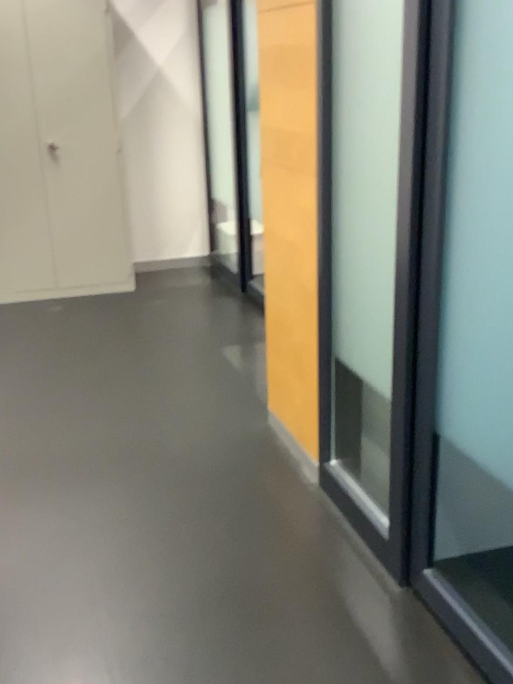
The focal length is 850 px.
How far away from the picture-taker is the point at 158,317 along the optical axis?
4943mm

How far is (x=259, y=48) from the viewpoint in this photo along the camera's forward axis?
2967 millimetres

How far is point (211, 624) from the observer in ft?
7.41

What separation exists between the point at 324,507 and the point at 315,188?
1061 mm

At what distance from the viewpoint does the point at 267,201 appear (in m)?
3.16

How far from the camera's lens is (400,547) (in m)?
2.31

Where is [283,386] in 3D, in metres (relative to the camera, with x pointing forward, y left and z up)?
(3.22, -0.10, -0.17)

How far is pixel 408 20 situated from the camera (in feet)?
6.20

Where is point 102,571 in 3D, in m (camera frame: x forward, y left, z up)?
(2.51, 0.46, -0.68)

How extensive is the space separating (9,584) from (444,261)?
153 centimetres

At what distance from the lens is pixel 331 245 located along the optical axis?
271cm

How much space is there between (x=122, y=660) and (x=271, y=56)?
1997 mm

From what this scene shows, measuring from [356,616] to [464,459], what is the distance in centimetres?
54

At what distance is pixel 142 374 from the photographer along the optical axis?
13.3 feet

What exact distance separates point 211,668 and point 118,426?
5.10 feet

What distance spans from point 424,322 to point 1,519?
160 centimetres

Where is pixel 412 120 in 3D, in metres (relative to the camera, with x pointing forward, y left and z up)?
(1.92, -0.35, 0.50)

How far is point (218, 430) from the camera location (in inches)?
136
